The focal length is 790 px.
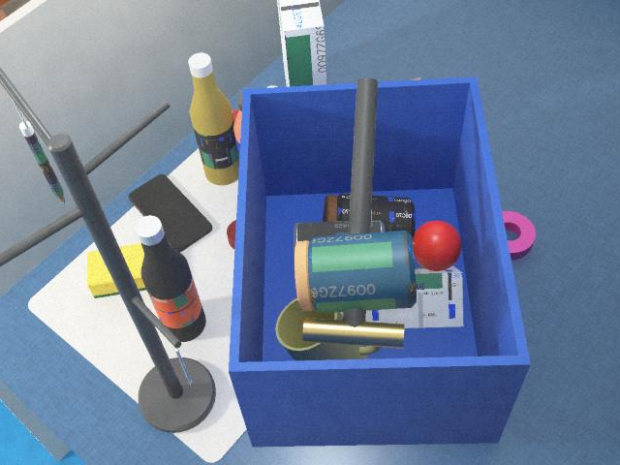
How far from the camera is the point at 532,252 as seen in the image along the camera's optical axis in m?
1.122

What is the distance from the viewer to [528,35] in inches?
54.03

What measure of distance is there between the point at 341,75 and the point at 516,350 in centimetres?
68.4

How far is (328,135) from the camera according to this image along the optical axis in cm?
108.6

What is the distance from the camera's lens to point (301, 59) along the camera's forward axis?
1.062 metres

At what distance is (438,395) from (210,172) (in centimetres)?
52.5

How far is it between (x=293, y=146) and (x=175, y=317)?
290 mm

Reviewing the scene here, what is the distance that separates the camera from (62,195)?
2.593 feet

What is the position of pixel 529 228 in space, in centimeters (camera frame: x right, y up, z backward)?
(30.8, 0.6, -112.2)

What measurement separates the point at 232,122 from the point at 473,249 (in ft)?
1.260

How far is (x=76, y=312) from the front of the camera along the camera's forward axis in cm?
110.0

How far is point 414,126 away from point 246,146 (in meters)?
0.246

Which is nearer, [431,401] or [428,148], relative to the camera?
[431,401]

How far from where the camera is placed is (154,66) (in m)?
1.425

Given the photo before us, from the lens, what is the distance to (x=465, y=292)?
108.5cm

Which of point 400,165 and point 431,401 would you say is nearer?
point 431,401

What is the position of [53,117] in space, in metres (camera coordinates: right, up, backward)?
(-0.426, 0.191, -1.292)

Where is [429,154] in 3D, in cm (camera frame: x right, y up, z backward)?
(16.9, 11.0, -112.3)

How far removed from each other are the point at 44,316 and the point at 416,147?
0.575 m

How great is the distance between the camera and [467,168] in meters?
1.053
